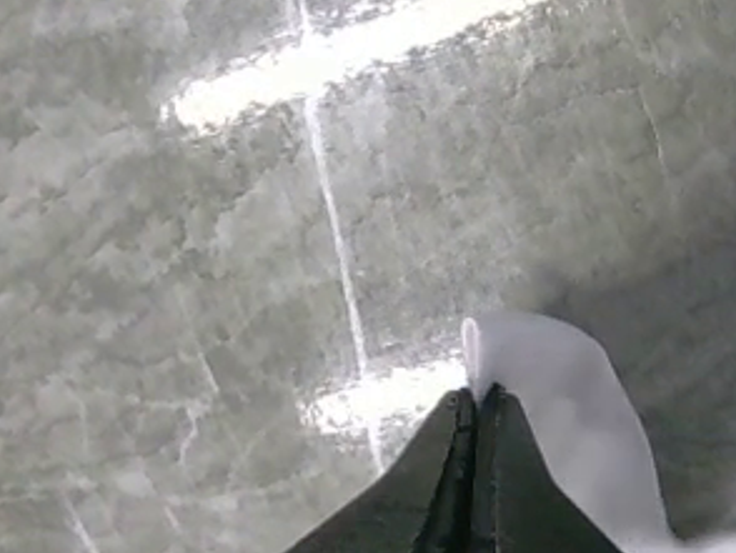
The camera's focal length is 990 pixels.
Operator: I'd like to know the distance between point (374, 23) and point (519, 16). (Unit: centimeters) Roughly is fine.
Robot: 2 cm
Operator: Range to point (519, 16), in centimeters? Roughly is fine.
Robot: 13 cm
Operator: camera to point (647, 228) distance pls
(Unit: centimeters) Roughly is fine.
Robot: 14 cm
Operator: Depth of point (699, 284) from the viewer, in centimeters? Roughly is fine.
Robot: 14 cm
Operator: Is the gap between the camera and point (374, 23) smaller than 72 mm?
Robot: nope
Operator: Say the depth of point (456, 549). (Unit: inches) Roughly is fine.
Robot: 4 in
